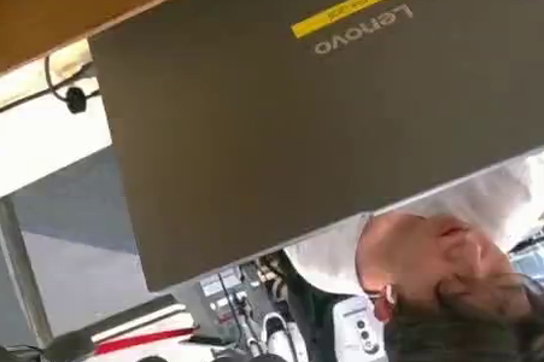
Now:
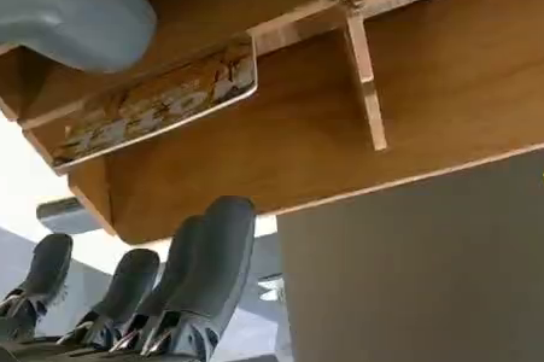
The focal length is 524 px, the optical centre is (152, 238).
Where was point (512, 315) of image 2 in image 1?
[273, 131]
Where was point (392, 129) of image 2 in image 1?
out of view
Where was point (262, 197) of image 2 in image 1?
[50, 35]
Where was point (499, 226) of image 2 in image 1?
[263, 70]
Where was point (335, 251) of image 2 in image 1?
[149, 113]
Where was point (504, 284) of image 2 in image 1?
[268, 110]
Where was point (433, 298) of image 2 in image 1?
[221, 131]
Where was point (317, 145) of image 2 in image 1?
out of view
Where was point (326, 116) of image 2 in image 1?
out of view
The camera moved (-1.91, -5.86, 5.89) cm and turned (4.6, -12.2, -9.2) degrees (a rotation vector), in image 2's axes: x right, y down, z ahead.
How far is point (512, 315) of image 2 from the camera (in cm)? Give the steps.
In image 1: (273, 131)
Lens distortion: small
With the camera's turn undone = (273, 131) rotated by (-4.6, 12.2, 9.2) degrees = (410, 199)
Disparity in y = 199 - 315 = -116 px
Pixels from centre = 199 - 238 = -39 px
Depth = (focal length * move down - pixels from centre * move ahead) / disparity = (524 * (-5.86) - (-39) * 5.89) / (-116) = (-3070.64 - (-229.71)) / (-116) = -2840.93 / (-116) = 24.5 cm
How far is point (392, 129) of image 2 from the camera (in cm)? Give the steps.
In image 1: out of view, so can't triangulate
Depth by eye ≈ 16.8 cm
